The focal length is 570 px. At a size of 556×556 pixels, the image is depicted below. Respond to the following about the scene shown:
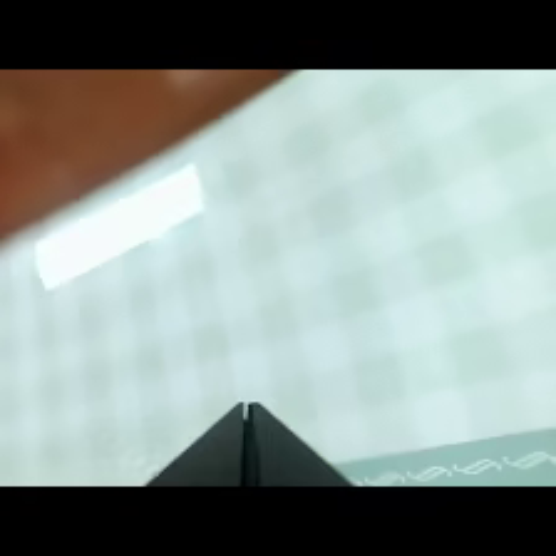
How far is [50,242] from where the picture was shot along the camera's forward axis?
28.36 inches

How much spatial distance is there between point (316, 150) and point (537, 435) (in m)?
0.300

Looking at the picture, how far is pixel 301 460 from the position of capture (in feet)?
0.473

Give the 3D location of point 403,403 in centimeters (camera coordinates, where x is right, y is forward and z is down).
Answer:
(12.6, 44.4, 7.3)

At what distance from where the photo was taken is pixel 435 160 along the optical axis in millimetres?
461

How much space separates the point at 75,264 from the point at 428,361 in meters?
0.434

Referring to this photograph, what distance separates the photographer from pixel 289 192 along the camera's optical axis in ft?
1.749

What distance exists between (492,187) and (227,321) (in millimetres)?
258

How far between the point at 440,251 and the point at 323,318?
11.1 centimetres

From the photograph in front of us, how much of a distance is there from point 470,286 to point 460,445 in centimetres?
11.8

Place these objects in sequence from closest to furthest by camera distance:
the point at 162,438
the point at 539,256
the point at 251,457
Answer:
the point at 251,457 → the point at 539,256 → the point at 162,438

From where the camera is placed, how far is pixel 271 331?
0.523 m

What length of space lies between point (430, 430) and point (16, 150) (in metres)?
0.558

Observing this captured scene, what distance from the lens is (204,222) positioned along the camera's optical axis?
584mm

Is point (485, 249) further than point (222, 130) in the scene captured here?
No

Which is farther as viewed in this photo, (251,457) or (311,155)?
(311,155)

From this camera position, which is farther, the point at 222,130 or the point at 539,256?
the point at 222,130

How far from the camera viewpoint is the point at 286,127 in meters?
0.547

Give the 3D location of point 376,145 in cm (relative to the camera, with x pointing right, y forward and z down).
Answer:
(11.6, 49.2, -14.2)

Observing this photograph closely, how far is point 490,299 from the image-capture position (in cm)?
42.0

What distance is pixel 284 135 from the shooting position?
547 mm

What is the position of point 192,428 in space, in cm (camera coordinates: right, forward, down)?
(-4.8, 55.3, 11.6)

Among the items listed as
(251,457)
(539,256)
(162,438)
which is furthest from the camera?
(162,438)
